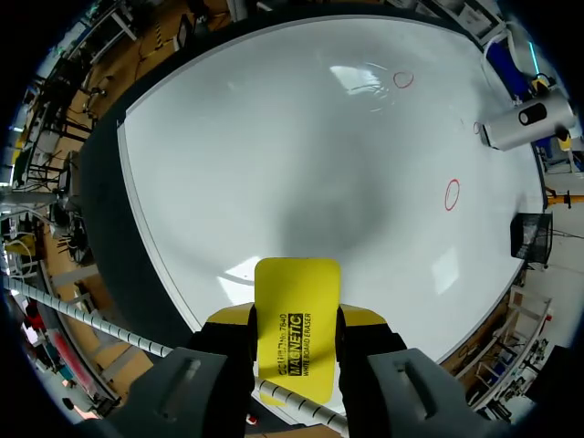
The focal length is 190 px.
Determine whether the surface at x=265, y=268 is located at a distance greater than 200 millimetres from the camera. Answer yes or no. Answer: No
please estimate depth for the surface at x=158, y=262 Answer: 173 millimetres
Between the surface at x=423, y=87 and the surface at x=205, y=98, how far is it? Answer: 281 millimetres
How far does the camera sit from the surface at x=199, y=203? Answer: 172 millimetres
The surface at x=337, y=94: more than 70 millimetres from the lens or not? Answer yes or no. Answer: Yes
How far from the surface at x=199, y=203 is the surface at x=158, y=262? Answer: 88 millimetres
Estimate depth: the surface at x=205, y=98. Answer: 166 millimetres
